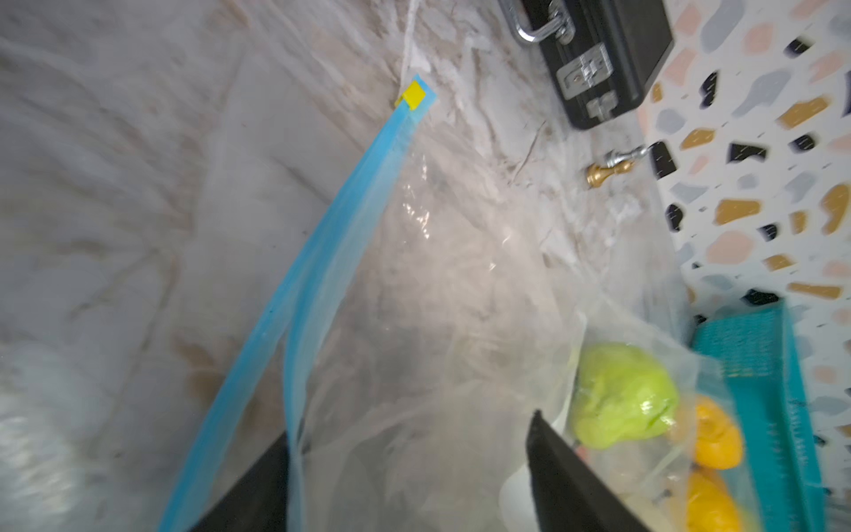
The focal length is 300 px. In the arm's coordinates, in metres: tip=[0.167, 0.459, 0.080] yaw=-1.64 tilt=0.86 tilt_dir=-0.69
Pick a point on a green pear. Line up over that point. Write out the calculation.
Green pear: at (622, 400)
Spot straight below the gripper: (350, 397)
Gap right in the image ~ 0.205 m
Gap up in the image ~ -0.017 m
Image right, in the arm's axes = (cos(yaw), sin(yaw)) = (cos(-1.64), sin(-1.64)) = (-0.069, -0.998)
Image up, in the arm's axes = (-sin(yaw), cos(yaw)) = (0.998, -0.069)
Move = gap right * image right + gap up * image up = 0.205 * (-0.069, -0.998) + (-0.017) * (0.998, -0.069) = (-0.031, -0.203) m
Target = tip + move = (0.167, 0.459) + (-0.031, -0.203) = (0.136, 0.256) m
Distance to move = sqrt((-0.031)**2 + (-0.203)**2) = 0.205 m
Lined up already (within 0.02 m)? 0.205 >= 0.02, so no
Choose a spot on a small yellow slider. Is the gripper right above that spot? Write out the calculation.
Small yellow slider: at (414, 95)
Spot straight below the gripper: (350, 397)
Gap right in the image ~ 0.030 m
Gap up in the image ~ 0.168 m
Image right, in the arm's axes = (cos(yaw), sin(yaw)) = (cos(-1.64), sin(-1.64)) = (-0.069, -0.998)
Image up, in the arm's axes = (-sin(yaw), cos(yaw)) = (0.998, -0.069)
Move = gap right * image right + gap up * image up = 0.030 * (-0.069, -0.998) + 0.168 * (0.998, -0.069) = (0.166, -0.042) m
Target = tip + move = (0.167, 0.459) + (0.166, -0.042) = (0.333, 0.417) m
Distance to move = sqrt(0.166**2 + (-0.042)**2) = 0.171 m
Lined up (within 0.02 m)? 0.171 >= 0.02, so no
